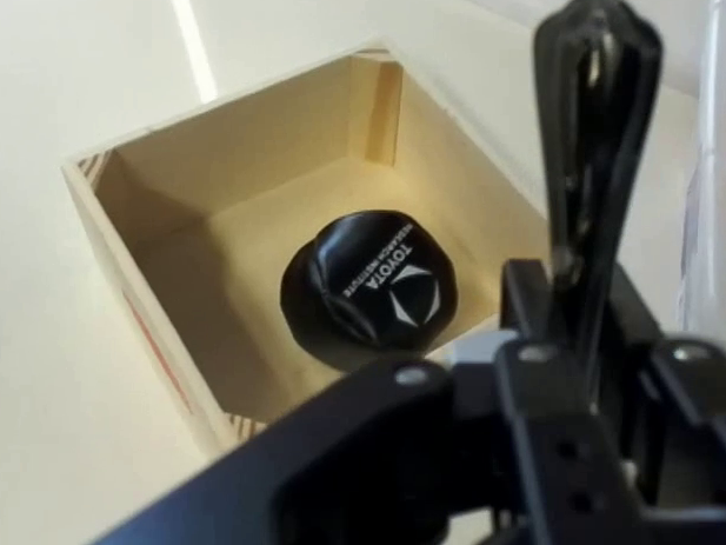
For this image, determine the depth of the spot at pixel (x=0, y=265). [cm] approx. 34.3cm
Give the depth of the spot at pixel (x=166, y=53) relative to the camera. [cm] approx. 41.4cm
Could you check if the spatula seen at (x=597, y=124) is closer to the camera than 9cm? no
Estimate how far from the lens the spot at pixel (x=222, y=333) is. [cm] approx. 32.5cm
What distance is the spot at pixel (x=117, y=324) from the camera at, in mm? approx. 330mm
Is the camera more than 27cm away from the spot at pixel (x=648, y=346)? no
